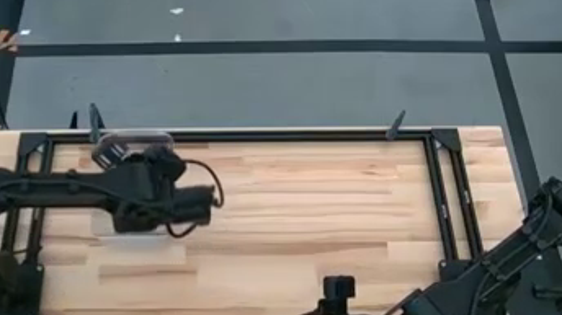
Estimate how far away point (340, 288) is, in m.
0.764
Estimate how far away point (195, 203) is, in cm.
79.7
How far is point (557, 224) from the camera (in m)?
0.623
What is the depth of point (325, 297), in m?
0.766
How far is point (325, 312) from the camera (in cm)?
77.7
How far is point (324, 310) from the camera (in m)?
0.780
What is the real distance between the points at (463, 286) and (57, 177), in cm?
53.9
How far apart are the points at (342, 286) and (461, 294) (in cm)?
17.9
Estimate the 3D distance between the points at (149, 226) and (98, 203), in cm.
9.7
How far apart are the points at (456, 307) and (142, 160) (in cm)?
54.3
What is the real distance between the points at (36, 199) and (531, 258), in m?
0.623
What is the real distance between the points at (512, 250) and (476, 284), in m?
0.060
